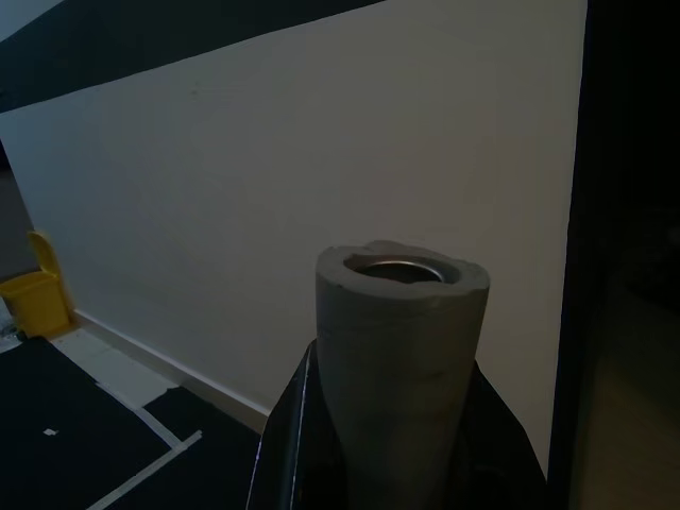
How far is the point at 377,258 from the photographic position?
0.076 m

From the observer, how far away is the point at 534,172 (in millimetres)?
502

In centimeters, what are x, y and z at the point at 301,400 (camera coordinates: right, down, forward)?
(-0.6, 2.3, 6.6)

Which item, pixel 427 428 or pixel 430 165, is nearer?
pixel 427 428

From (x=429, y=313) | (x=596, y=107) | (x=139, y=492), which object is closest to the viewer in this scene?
(x=429, y=313)

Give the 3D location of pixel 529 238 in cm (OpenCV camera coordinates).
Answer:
(23.5, -1.7, 52.9)

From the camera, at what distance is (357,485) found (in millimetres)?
65

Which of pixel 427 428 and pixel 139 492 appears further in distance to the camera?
pixel 139 492

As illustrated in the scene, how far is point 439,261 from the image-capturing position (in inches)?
3.03

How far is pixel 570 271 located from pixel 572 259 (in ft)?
0.049

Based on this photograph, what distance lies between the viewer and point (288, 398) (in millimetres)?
71

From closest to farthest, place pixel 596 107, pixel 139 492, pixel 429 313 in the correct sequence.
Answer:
pixel 429 313 < pixel 596 107 < pixel 139 492

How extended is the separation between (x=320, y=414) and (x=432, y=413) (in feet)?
0.054

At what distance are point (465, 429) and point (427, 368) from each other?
0.45 inches

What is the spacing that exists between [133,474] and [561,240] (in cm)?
106.7

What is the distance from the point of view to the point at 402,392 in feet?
0.202

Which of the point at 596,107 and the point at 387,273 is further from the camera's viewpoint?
the point at 596,107

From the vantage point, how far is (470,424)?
6.2 centimetres

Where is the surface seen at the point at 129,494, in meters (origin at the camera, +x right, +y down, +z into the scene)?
(-0.478, 0.551, 0.980)

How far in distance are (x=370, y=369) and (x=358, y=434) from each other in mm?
12

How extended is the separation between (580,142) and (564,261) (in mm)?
140

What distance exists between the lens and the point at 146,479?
101.2 cm

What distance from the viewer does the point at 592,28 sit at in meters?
0.430
